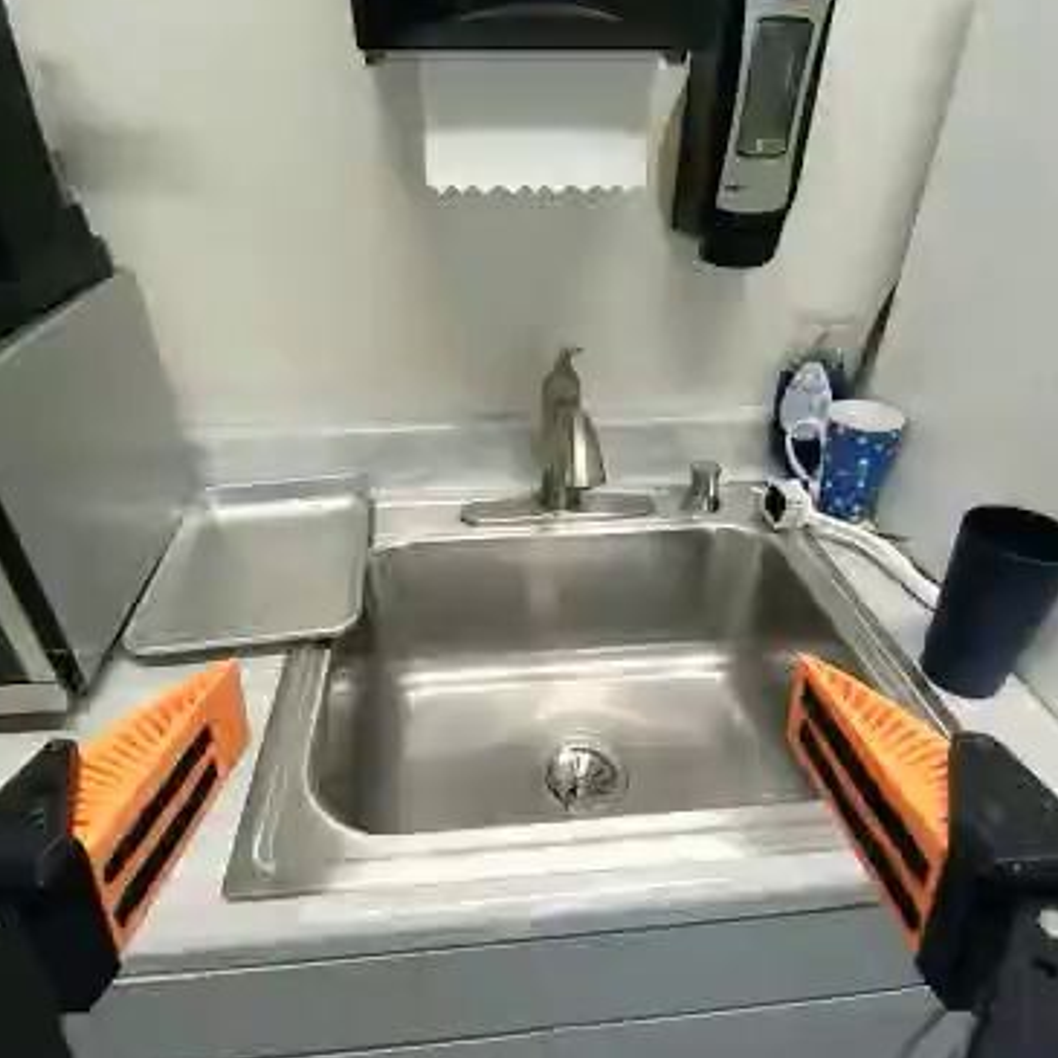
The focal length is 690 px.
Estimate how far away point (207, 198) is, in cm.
77.5
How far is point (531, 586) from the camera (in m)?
0.912
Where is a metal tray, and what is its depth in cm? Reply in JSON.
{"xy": [262, 566], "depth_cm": 82.4}
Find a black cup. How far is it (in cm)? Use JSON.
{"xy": [1015, 557], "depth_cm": 56.4}
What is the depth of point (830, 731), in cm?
15.7
